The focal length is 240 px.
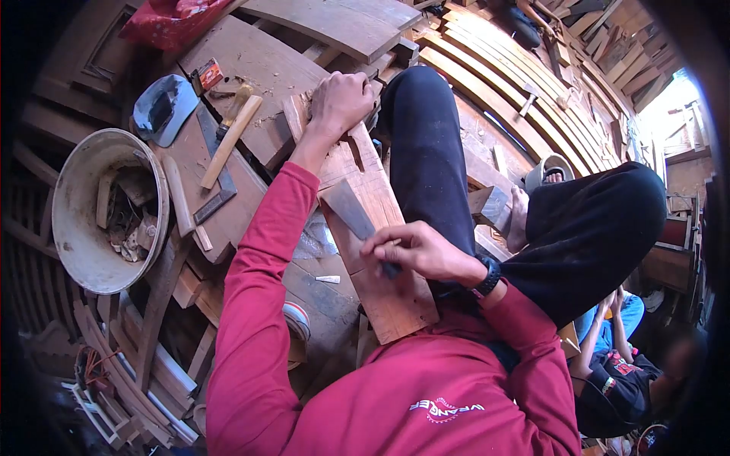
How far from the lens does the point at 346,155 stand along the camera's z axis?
36.2cm

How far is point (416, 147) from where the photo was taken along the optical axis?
346 mm

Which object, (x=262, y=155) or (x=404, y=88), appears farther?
(x=262, y=155)

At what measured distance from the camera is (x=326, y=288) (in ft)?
3.52

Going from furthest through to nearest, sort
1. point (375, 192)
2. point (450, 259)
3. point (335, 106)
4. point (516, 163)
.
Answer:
1. point (516, 163)
2. point (375, 192)
3. point (335, 106)
4. point (450, 259)

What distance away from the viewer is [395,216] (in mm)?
376

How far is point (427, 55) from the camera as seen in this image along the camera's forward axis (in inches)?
36.39

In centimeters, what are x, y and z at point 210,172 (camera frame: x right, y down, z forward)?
(-28.5, -11.3, 36.2)

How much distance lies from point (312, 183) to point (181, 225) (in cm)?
29.4

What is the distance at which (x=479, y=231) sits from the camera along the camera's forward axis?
97.2 centimetres

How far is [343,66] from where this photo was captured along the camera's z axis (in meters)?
0.48

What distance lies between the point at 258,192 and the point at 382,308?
0.30 m

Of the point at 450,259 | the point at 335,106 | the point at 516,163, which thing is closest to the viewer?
the point at 450,259

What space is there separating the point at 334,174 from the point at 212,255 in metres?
0.29

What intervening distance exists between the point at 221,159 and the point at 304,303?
874mm

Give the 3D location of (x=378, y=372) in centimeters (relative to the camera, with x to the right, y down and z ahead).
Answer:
(2.1, 17.9, 26.2)

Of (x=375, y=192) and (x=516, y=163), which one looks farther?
(x=516, y=163)

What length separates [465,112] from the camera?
102.0cm

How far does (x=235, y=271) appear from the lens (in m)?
0.32

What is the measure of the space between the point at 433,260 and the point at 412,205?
0.402ft

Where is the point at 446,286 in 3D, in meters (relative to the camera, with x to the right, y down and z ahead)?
(0.145, 0.092, 0.376)

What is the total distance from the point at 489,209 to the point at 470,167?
50.8 centimetres
